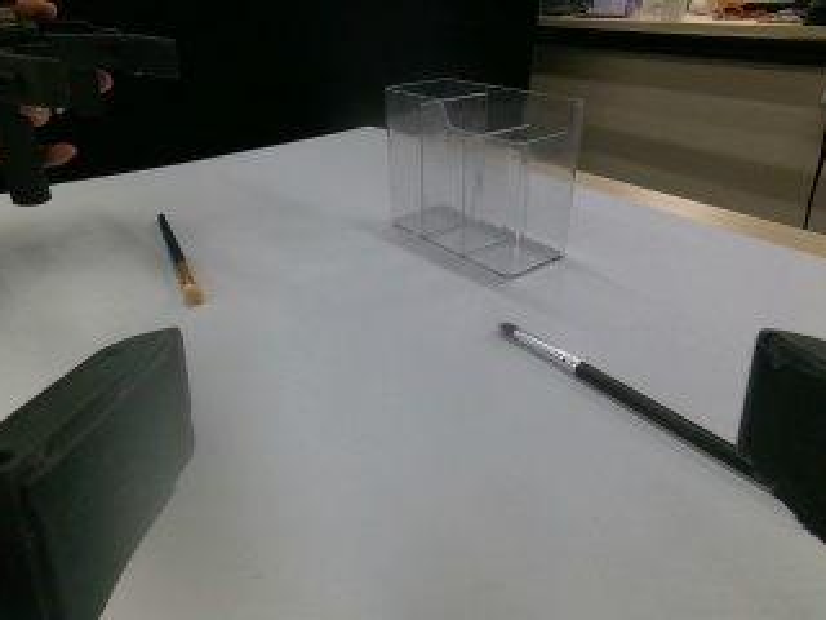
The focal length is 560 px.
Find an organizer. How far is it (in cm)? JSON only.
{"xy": [483, 140], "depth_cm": 32.4}
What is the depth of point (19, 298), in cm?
34.8
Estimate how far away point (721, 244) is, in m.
0.393
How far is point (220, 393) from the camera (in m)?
0.261
